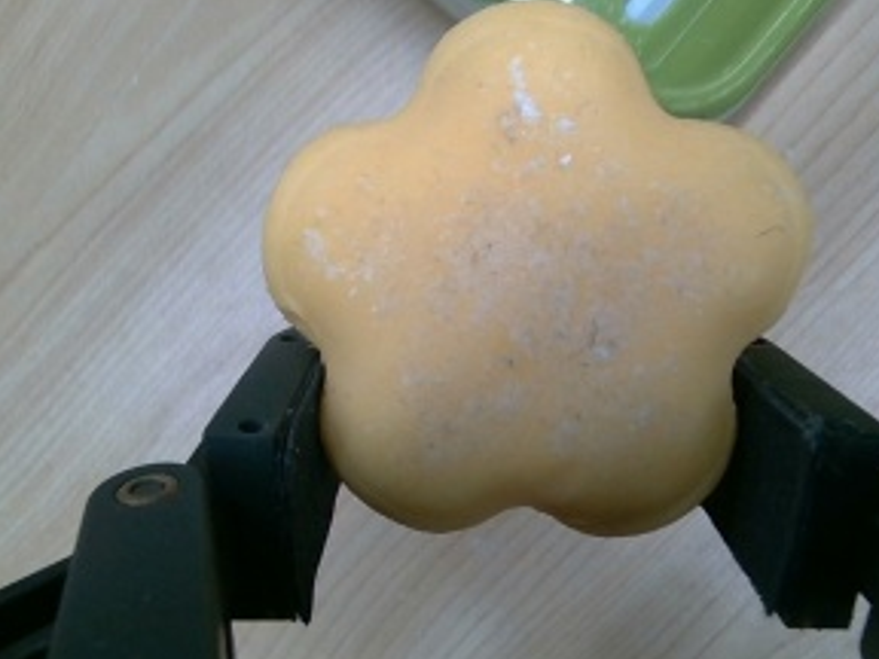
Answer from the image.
toward the flower-shaped soap, the camera-relative depth direction for the green dish at (712,41): closer
If the flower-shaped soap were picked up and set down at the green dish at (712,41), it would have traveled across the image to the right.
The green dish at (712,41) is the target; the vertical direction the flower-shaped soap needs to travel in the image is up.
